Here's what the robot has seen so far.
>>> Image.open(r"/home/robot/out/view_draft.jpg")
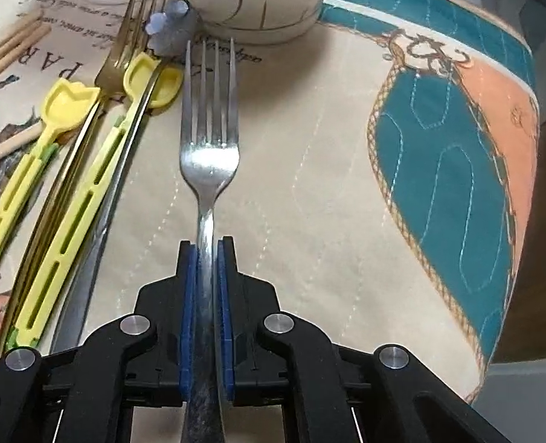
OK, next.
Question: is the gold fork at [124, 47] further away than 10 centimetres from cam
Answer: Yes.

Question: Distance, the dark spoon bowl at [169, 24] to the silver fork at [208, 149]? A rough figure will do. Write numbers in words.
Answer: Six centimetres.

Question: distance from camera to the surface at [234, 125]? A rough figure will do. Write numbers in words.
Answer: Fifteen centimetres.

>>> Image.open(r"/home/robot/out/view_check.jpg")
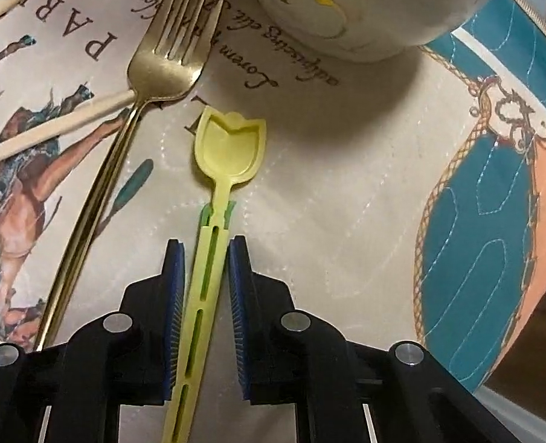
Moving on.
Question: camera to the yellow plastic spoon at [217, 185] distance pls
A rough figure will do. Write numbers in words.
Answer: Thirteen centimetres.

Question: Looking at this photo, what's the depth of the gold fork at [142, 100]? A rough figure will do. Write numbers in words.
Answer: Twelve centimetres.

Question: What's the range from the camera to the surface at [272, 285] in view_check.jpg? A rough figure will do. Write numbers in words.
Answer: Ten centimetres.

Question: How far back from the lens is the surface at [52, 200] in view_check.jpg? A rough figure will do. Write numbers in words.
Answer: Twelve centimetres.

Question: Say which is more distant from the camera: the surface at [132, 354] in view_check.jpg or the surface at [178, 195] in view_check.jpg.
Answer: The surface at [178, 195] in view_check.jpg.

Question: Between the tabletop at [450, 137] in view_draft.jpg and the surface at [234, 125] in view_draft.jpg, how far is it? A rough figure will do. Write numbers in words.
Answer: Ten centimetres.

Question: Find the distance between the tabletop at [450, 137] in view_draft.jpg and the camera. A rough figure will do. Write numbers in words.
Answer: Sixteen centimetres.

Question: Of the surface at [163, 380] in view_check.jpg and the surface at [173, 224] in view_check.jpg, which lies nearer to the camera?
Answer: The surface at [163, 380] in view_check.jpg.

